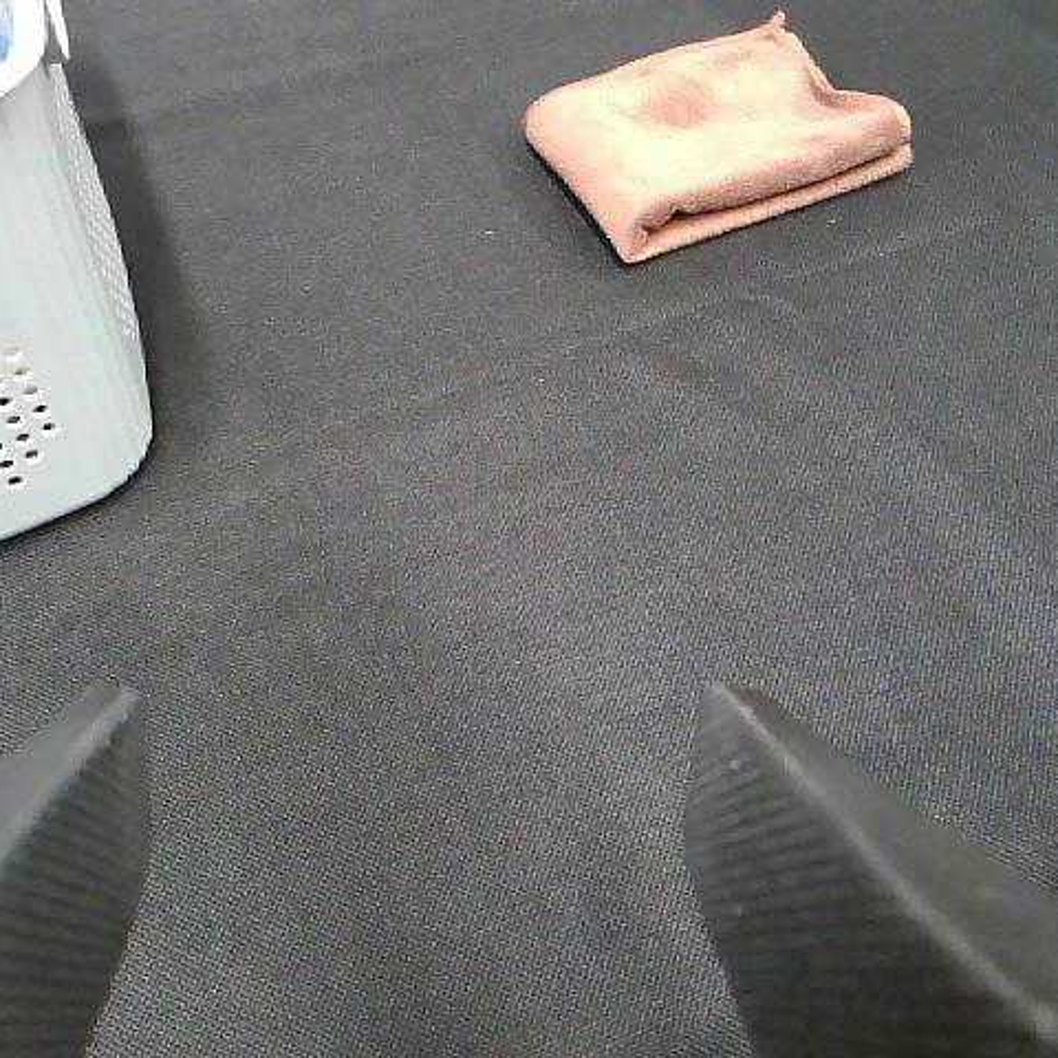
**How wide does the towel at 697,142 measure (inches)? A rough figure will do.**
around 6 inches

